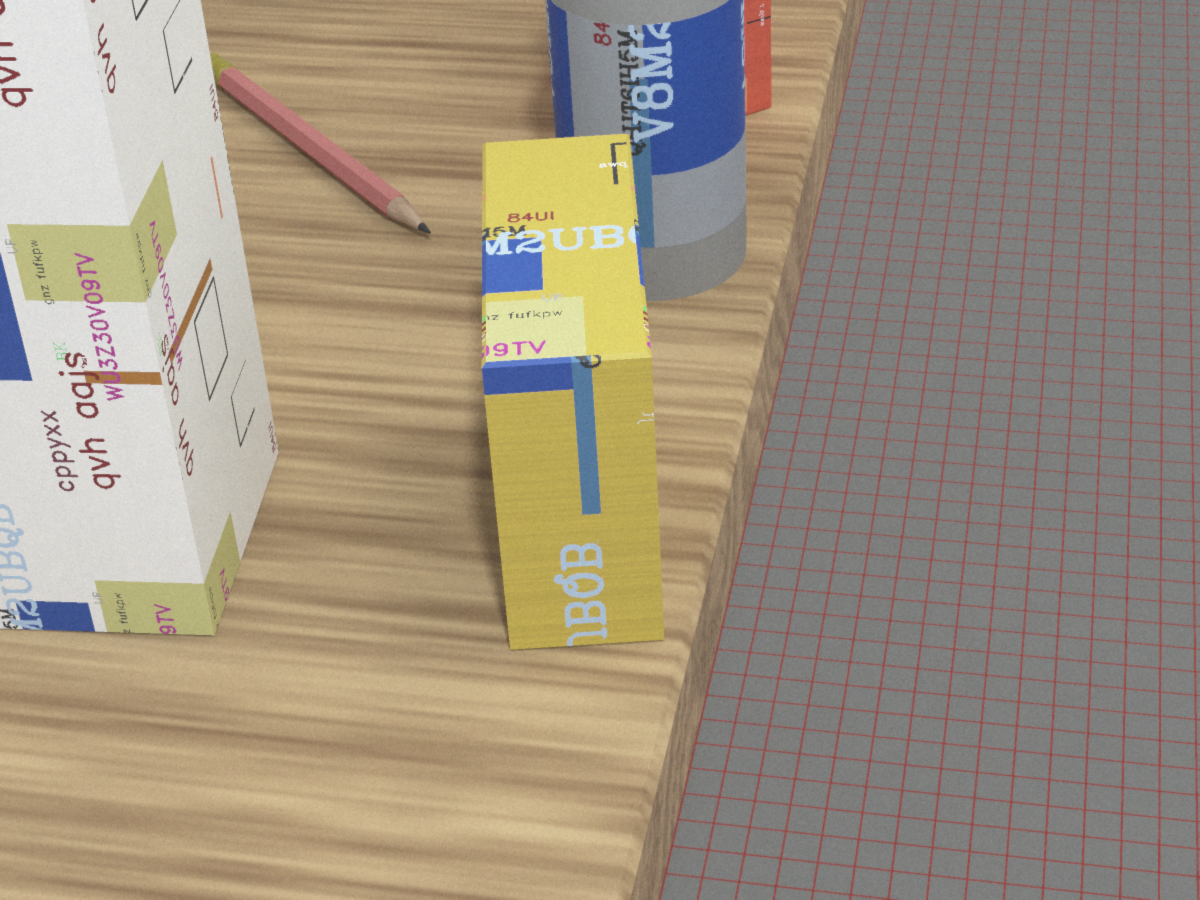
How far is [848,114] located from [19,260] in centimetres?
162.4

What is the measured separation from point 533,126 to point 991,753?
0.83m

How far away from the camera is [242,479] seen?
1.536 feet

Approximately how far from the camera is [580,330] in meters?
0.41

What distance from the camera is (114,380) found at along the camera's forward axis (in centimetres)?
41.4

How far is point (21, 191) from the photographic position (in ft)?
1.28

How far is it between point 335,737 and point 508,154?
122mm

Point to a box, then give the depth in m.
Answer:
(570, 393), 0.406 m

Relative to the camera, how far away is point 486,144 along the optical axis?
1.518 feet

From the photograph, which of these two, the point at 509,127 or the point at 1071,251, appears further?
the point at 1071,251

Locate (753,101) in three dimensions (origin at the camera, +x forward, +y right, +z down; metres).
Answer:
(0.604, 0.041, -0.093)

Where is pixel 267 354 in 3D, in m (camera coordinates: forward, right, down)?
(0.529, -0.077, -0.022)

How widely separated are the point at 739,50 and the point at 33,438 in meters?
0.19

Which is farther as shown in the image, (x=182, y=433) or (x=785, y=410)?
(x=785, y=410)

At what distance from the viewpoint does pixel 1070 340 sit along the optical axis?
1.69m

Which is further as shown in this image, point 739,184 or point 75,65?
point 739,184

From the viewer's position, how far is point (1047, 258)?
1.78 m

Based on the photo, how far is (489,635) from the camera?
1.468ft
